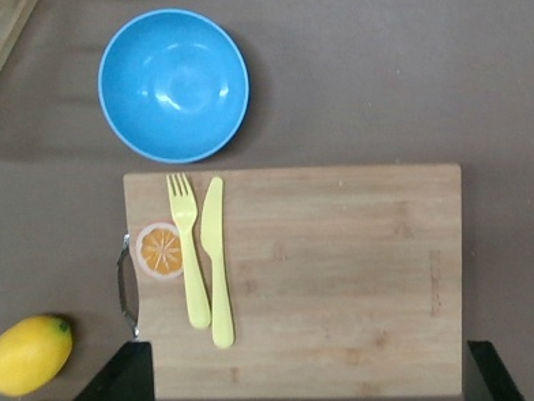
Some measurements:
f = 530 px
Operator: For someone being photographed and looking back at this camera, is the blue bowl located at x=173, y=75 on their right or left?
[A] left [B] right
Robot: [B] right
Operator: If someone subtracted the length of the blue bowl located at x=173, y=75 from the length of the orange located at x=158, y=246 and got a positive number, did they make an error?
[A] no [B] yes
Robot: [B] yes
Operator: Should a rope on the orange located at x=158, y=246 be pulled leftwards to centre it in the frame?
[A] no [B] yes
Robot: [A] no
